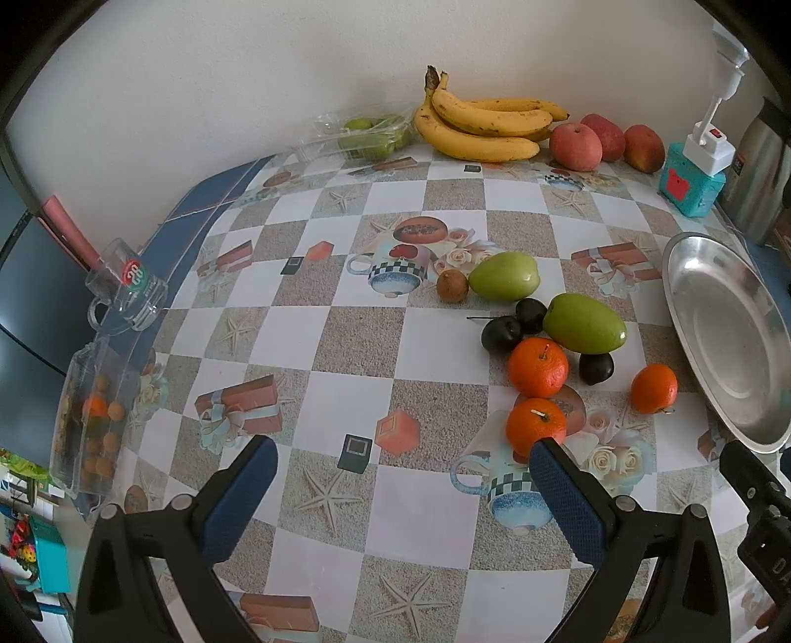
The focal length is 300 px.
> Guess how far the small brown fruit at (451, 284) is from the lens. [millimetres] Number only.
221
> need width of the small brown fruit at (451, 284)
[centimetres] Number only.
2.4
